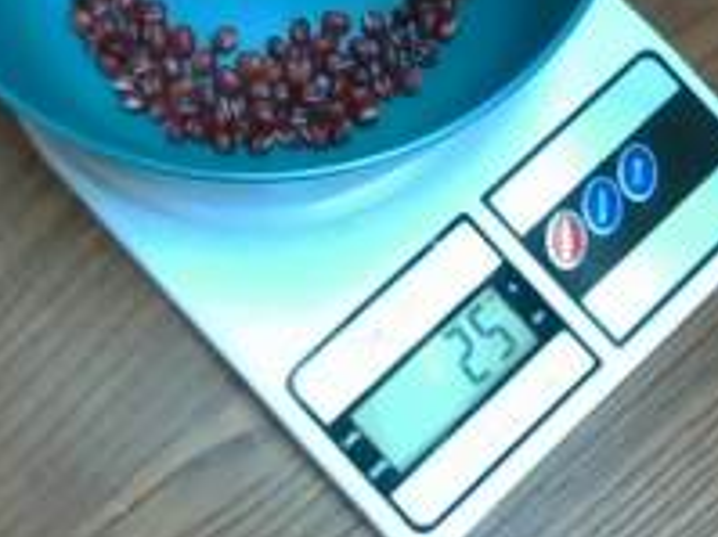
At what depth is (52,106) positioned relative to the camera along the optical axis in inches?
11.05

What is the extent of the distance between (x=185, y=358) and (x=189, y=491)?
3.6 centimetres

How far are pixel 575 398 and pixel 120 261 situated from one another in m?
0.132

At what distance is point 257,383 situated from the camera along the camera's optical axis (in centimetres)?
30.5

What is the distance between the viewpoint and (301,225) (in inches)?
12.26

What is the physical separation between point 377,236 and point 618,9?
0.320 ft

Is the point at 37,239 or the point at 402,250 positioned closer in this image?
the point at 402,250

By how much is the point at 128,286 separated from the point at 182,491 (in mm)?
59

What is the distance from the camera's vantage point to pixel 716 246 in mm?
324

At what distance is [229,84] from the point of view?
299mm

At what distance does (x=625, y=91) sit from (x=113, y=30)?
141 millimetres

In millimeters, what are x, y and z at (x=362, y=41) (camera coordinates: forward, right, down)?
(304, 1, -59)

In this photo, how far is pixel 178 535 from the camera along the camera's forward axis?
1.036 ft

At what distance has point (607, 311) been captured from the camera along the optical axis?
0.318 meters

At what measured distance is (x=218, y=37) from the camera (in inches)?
11.93

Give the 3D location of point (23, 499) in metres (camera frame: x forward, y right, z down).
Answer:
(0.317, -0.090, 0.062)

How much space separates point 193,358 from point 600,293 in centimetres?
11.3

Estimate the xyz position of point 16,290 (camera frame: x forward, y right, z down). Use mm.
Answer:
(330, -96, 6)

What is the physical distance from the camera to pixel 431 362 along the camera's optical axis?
12.21 inches
